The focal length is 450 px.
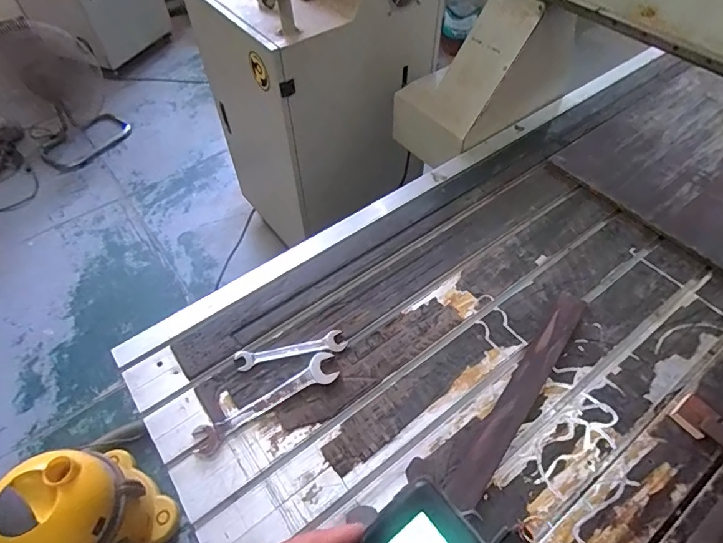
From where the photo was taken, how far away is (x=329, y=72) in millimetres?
1221

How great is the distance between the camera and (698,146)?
1091 mm

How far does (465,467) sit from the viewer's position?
26.78 inches

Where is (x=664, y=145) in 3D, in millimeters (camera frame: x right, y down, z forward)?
(733, -305, 1094)

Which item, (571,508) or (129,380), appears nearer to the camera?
(571,508)

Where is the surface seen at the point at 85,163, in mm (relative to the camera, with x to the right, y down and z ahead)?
(-1417, -551, 2321)

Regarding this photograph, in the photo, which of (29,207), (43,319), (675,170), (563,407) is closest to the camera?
(563,407)

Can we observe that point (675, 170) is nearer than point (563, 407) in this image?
No

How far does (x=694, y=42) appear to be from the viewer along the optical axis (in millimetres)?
779

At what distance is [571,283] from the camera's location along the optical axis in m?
0.880

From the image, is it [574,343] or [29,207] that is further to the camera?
[29,207]

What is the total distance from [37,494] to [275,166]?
4.262 feet

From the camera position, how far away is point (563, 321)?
822 millimetres

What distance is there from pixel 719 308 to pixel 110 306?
1.909m

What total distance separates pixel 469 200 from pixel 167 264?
1.377m

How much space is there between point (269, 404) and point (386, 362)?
0.208 m

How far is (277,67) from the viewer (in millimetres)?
1117

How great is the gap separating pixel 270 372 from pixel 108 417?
1.066 meters

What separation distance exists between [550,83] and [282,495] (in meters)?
1.168

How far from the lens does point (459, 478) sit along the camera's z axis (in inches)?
26.44

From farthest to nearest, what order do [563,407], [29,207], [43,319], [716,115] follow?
[29,207] → [43,319] → [716,115] → [563,407]

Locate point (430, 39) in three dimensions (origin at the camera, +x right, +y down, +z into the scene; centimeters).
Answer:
(20.3, -68.3, 133.5)

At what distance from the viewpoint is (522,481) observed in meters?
0.669
